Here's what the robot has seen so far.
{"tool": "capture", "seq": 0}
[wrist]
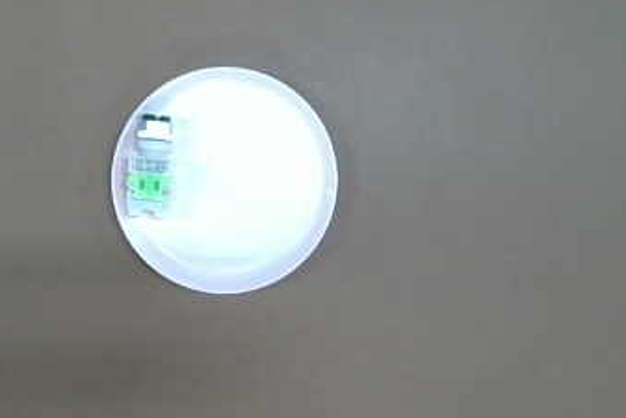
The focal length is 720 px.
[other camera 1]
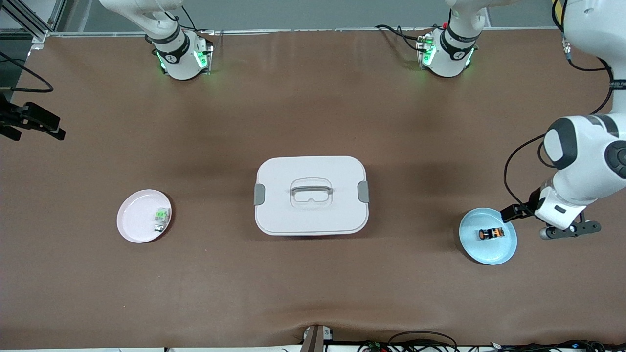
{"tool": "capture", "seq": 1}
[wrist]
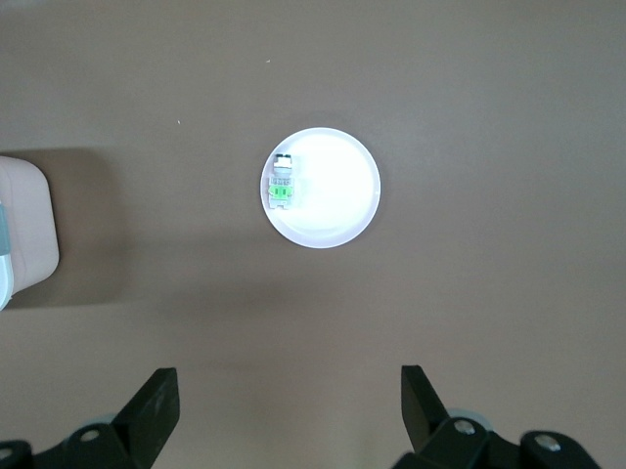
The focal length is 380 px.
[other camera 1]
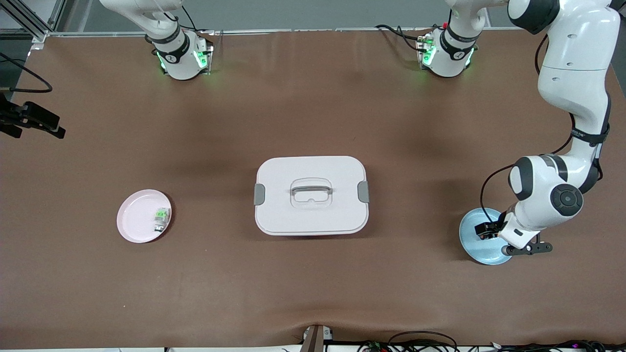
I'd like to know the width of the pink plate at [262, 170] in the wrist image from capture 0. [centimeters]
18.4 cm
